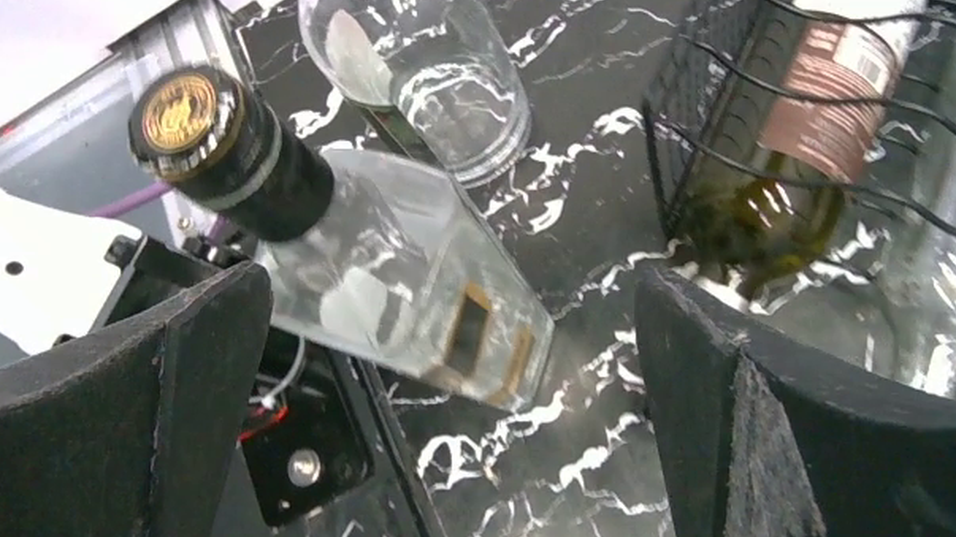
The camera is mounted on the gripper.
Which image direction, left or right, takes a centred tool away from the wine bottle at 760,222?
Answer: left
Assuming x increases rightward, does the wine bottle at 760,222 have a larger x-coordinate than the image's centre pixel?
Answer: yes
